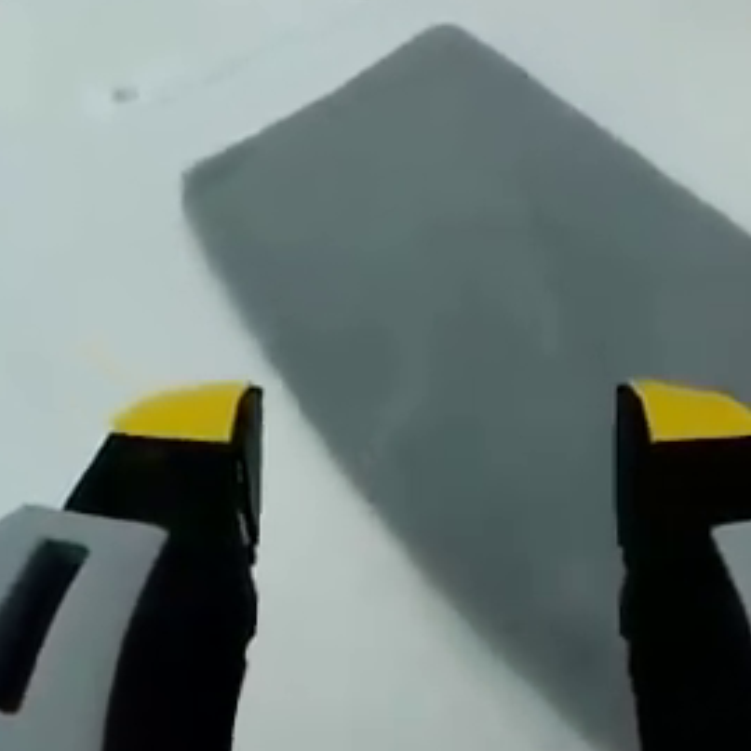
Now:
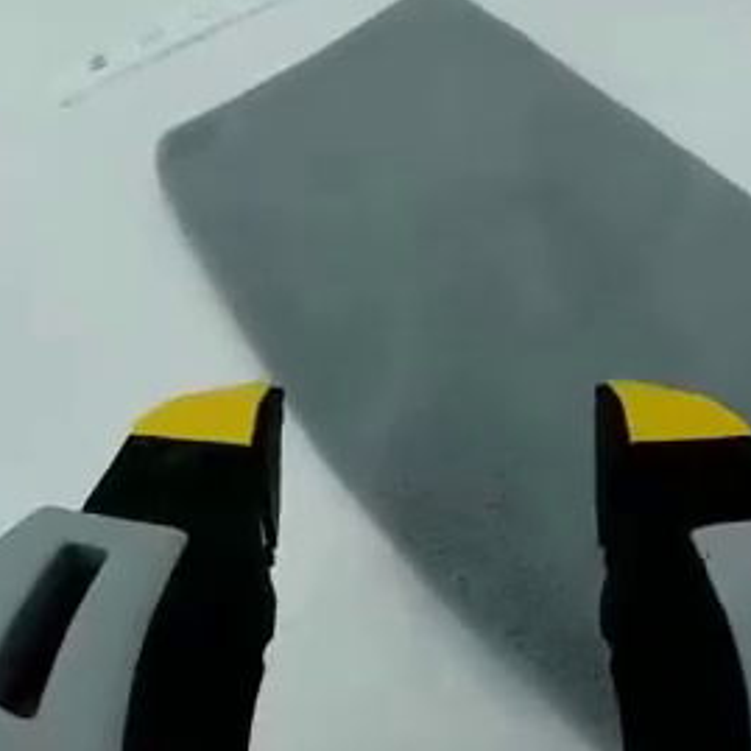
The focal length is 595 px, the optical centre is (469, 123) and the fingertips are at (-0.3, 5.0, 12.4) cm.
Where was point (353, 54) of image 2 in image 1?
[368, 91]
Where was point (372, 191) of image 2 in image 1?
[385, 223]
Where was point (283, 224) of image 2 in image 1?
[301, 254]
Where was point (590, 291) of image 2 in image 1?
[589, 314]
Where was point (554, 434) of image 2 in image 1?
[558, 442]
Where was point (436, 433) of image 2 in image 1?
[443, 445]
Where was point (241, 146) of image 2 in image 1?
[262, 180]
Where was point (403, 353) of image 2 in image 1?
[412, 372]
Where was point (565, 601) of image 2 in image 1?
[571, 603]
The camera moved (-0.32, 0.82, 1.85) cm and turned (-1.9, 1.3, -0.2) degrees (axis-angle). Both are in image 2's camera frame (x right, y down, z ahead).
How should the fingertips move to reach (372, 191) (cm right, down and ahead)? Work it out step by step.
Match in image 1: (385, 223)
Lens distortion: too large to triangulate
Depth by eye: about 25.7 cm
Right of the camera = (x - centre x) * depth / focal length = (372 - 469) * 25.7 / 595 = -4.2 cm
Down from the camera = (y - centre y) * depth / focal length = (191 - 123) * 25.7 / 595 = 2.9 cm
Offset = (right, down, depth) - fingertips = (-4.2, 2.9, 25.7) - (-0.3, 5.0, 12.4) = (-3.9, -2.1, 13.3) cm
Between the fingers? no
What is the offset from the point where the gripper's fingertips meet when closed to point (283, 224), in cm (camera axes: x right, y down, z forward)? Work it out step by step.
Match in image 1: (301, 254)
Lens distortion: too large to triangulate
Depth by eye: about 24.4 cm
Right of the camera: about -8.0 cm
Down from the camera: about 4.3 cm
Offset = (right, down, depth) - fingertips = (-8.0, 4.3, 24.4) - (-0.3, 5.0, 12.4) = (-7.7, -0.7, 12.0) cm
Between the fingers? no
